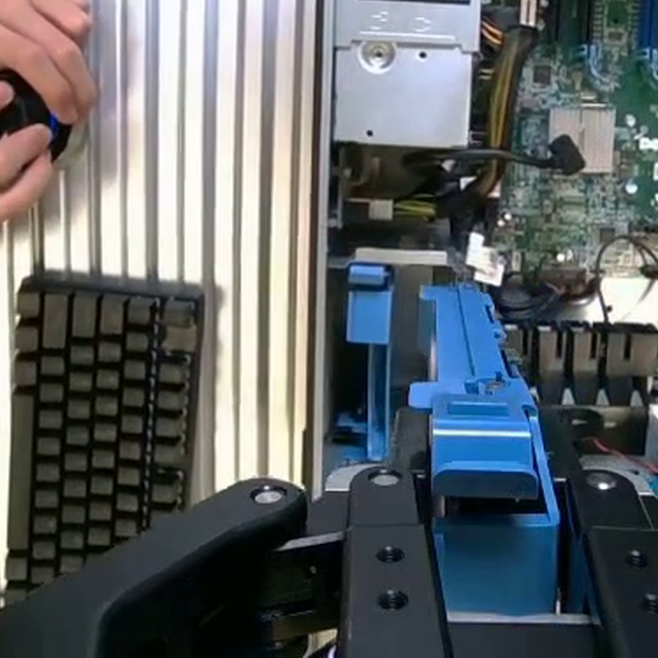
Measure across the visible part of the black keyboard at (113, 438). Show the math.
Actual size ≈ 12.3 cm
Edge pixels: (12, 432), (193, 444)
Size in the image = sqrt((193 - 12)^2 + (444 - 432)^2) = 181 px
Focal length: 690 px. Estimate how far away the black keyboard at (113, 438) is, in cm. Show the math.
Distance from the camera = focal length * actual size / size in the image = 690 * 12.3 / 181 = 46.9 cm
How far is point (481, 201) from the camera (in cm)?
40.8
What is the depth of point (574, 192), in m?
0.478
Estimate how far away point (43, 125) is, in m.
0.432
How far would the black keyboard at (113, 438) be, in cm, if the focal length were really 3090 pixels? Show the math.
Distance from the camera = focal length * actual size / size in the image = 3090 * 12.3 / 181 = 210.0 cm
